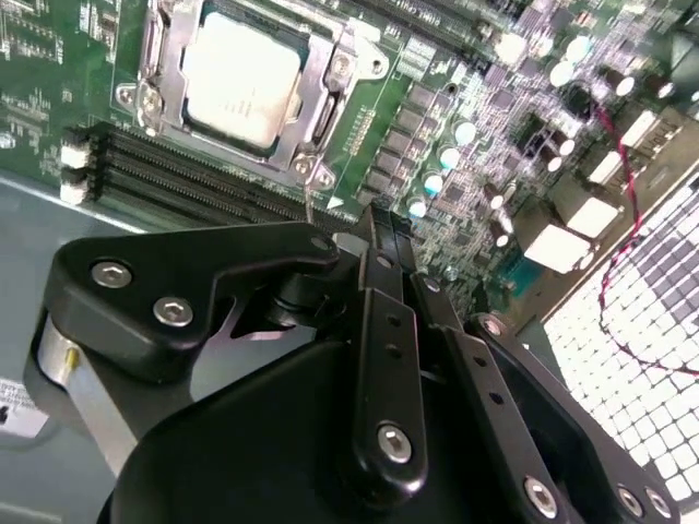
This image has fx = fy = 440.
1. Q: distance between the spot at pixel <464, 240> and the spot at pixel <350, 139>? Answer in m.
0.078
2. Camera-wise, the spot at pixel <502, 386> or the spot at pixel <481, 299>, which is closer?
spot at pixel <502, 386>
3. Give me the depth of the spot at pixel <55, 52>. Answer in m.
0.179
4. Compute the depth of the spot at pixel <340, 103> in camera coordinates. Answer in m.
0.179
